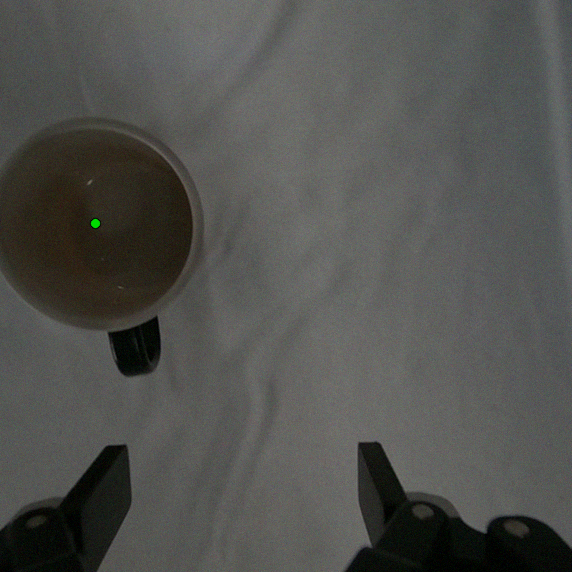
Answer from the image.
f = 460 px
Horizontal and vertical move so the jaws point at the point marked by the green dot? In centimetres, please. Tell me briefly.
Correction is 9.7 centimetres left and 8.5 centimetres up.
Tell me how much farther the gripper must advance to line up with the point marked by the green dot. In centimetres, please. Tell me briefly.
About 12.8 centimetres, forward only.
